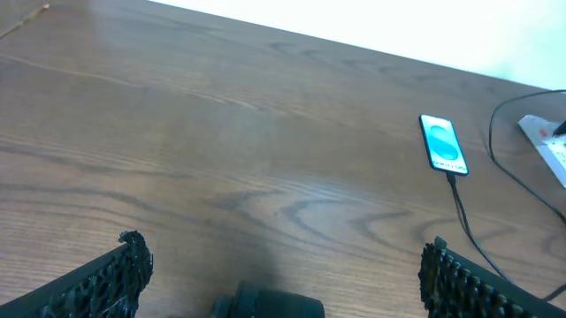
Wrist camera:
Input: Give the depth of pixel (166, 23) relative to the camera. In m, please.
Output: About 0.698 meters
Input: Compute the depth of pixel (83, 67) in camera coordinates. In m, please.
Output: About 0.543 meters
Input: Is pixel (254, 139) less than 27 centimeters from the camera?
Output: No
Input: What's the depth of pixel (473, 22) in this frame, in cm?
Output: About 75.0 centimeters
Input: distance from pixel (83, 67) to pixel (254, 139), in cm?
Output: About 36.0 centimeters
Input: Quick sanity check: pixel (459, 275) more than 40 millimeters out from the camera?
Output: Yes
